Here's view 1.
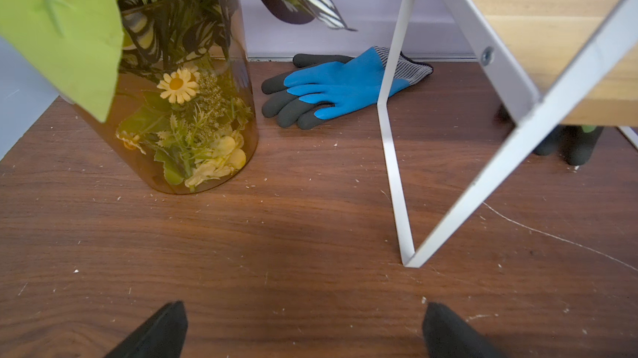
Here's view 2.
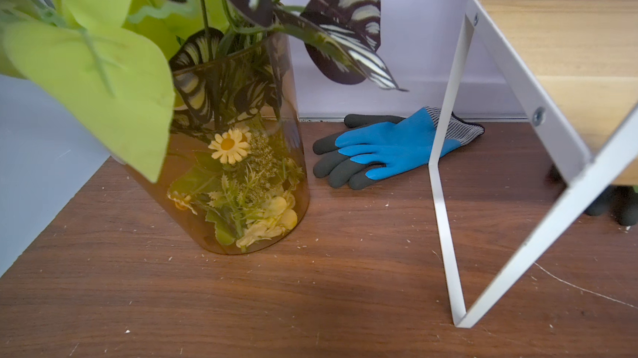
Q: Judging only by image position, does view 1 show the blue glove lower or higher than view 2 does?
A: higher
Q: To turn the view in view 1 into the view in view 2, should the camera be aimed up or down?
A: up
